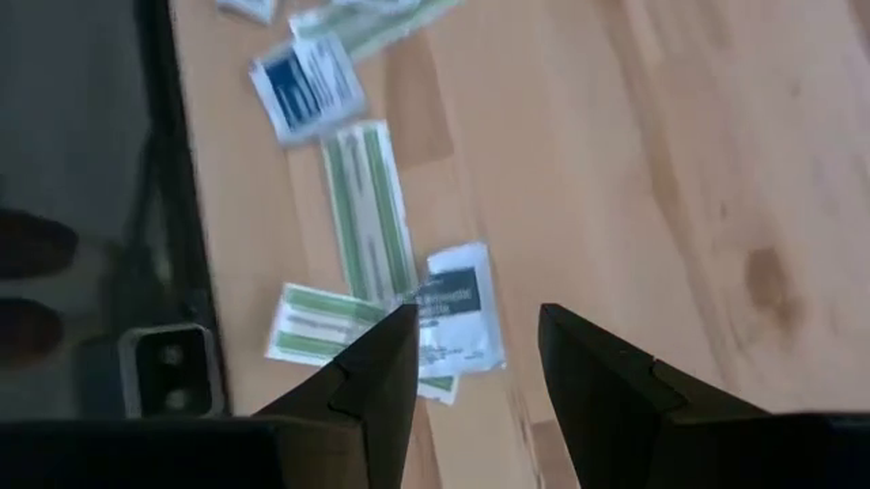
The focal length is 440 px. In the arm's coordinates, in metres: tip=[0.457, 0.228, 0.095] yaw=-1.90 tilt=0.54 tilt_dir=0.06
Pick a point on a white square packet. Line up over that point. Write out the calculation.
White square packet: at (456, 306)
Where the gripper would land: (511, 313)
Error right in the image ~ -0.024 m
Error up in the image ~ 0.002 m
Image right, in the arm's axes = (cos(yaw), sin(yaw)) = (cos(-1.90), sin(-1.90)) = (-0.323, -0.946)
Image up, in the arm's axes = (-sin(yaw), cos(yaw)) = (0.946, -0.323)
Move = error right * image right + error up * image up = -0.024 * (-0.323, -0.946) + 0.002 * (0.946, -0.323) = (0.010, 0.022) m
Target = tip + move = (0.457, 0.228) + (0.010, 0.022) = (0.467, 0.250) m
Distance to move = sqrt(0.010**2 + 0.022**2) = 0.024 m
Lined up to begin with (within 0.02 m)? 0.024 >= 0.02, so no
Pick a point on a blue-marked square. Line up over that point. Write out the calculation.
Blue-marked square: at (306, 83)
Where the gripper would land: (511, 313)
Error right in the image ~ -0.100 m
Error up in the image ~ 0.114 m
Image right, in the arm's axes = (cos(yaw), sin(yaw)) = (cos(-1.90), sin(-1.90)) = (-0.323, -0.946)
Image up, in the arm's axes = (-sin(yaw), cos(yaw)) = (0.946, -0.323)
Move = error right * image right + error up * image up = -0.100 * (-0.323, -0.946) + 0.114 * (0.946, -0.323) = (0.140, 0.058) m
Target = tip + move = (0.457, 0.228) + (0.140, 0.058) = (0.597, 0.286) m
Distance to move = sqrt(0.140**2 + 0.058**2) = 0.152 m
Lined up to begin with (within 0.02 m)? 0.152 >= 0.02, so no
